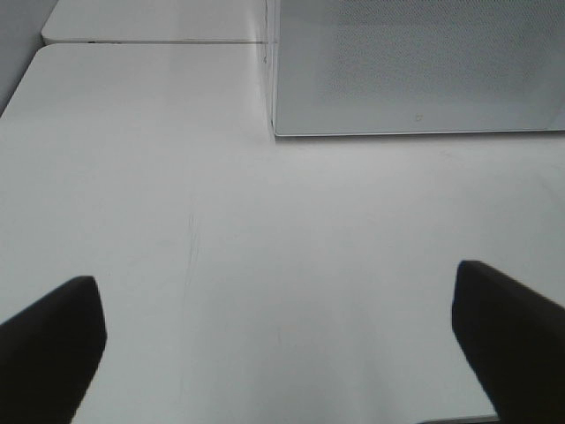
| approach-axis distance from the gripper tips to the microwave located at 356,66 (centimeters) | 39.4 |
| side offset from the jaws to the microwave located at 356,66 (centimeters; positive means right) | 8.8 |
